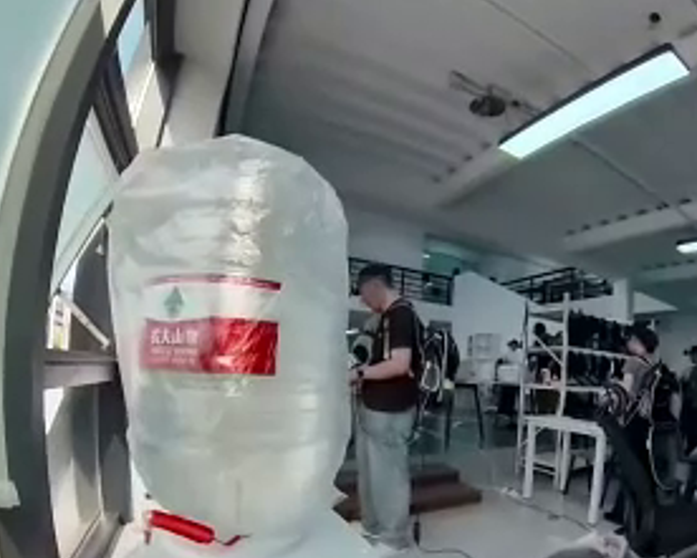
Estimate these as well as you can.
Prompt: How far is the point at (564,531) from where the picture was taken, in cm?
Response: 198.6 cm

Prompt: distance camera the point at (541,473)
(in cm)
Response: 322.7 cm

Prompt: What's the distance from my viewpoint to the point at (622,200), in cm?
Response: 312.4 cm

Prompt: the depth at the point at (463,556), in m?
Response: 1.797 m

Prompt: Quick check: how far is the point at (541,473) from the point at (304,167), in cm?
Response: 401.1 cm

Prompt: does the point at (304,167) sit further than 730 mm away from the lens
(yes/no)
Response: no

